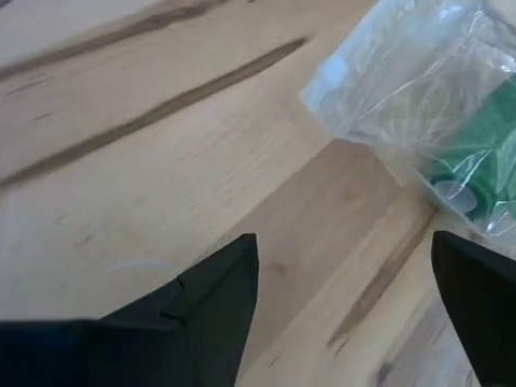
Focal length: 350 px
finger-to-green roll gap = 101 mm.
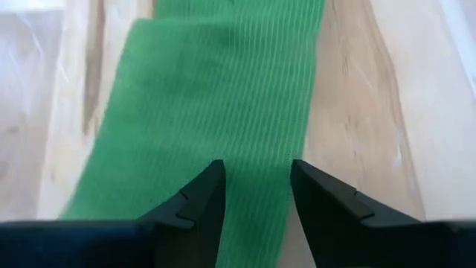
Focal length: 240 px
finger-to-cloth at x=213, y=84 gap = 52 mm.
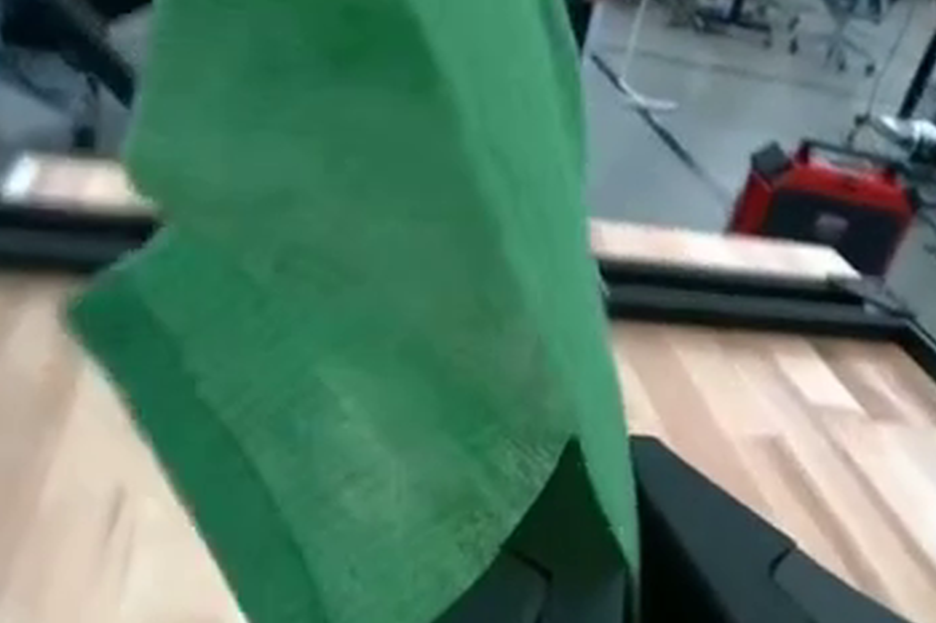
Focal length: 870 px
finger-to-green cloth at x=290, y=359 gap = 48 mm.
